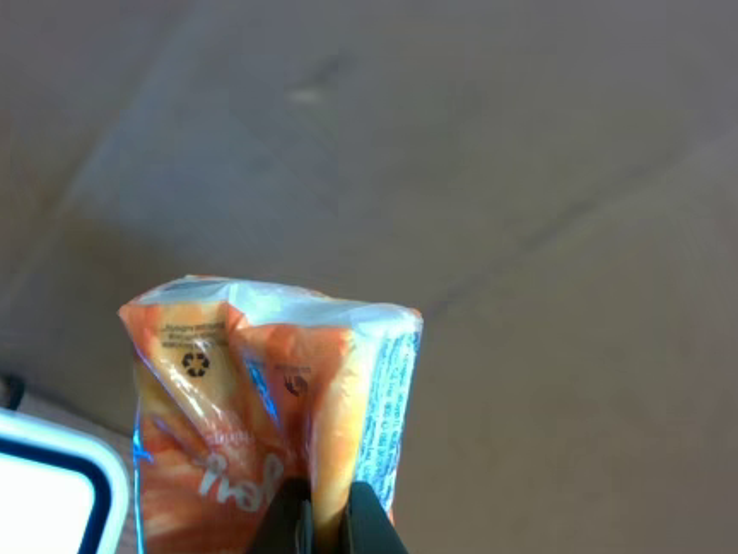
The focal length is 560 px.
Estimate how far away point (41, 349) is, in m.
0.268
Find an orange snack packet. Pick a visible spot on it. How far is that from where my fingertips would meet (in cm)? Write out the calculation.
Where the fingertips would meet: at (332, 509), depth ~ 9.5 cm
Orange snack packet: at (275, 365), depth ~ 9.2 cm
Ahead = object depth - fingertip depth = 9.2 - 9.5 = -0.3 cm
Right of the fingertips ~ -0.9 cm
Down from the fingertips ~ -2.5 cm
Straight-line distance = sqrt(ahead**2 + right**2 + down**2) = sqrt((-0.3)**2 + (-0.9)**2 + (-2.5)**2) = 2.7 cm
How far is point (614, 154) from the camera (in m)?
0.179
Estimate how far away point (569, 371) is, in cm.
24.9
